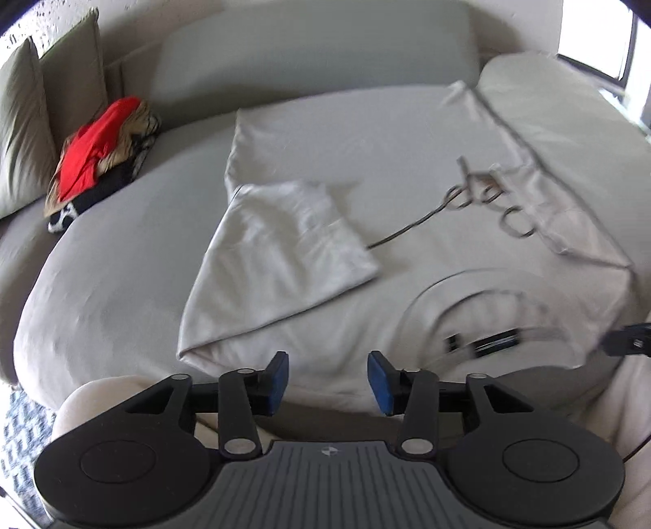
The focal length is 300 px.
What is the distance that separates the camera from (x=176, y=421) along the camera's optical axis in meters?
0.064

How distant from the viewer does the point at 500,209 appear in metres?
0.249

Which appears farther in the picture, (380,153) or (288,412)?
(380,153)

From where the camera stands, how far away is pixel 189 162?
393 millimetres

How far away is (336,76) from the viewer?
0.504 m

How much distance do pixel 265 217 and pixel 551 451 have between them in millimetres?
269

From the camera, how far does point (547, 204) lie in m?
0.249

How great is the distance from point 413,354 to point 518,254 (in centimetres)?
12.5

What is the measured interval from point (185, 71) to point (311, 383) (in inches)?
27.08

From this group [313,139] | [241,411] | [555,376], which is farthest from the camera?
[313,139]

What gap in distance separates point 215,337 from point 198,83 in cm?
60.3

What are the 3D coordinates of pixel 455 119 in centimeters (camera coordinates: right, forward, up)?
(18.8, 38.6, 25.0)

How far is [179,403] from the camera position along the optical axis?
73mm

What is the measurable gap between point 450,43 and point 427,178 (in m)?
0.437

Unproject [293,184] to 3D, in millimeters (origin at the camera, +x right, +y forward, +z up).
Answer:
(-39, 301, 103)

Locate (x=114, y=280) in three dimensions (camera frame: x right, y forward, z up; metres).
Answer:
(-0.222, 0.254, 0.004)

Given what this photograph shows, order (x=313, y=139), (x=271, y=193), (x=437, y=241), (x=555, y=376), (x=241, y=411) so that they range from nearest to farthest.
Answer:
1. (x=241, y=411)
2. (x=555, y=376)
3. (x=437, y=241)
4. (x=271, y=193)
5. (x=313, y=139)

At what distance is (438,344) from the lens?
0.177 meters

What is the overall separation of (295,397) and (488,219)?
0.708 ft

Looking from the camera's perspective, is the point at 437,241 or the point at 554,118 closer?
the point at 437,241

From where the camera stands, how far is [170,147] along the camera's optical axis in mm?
456

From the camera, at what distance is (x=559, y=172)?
11.79 inches
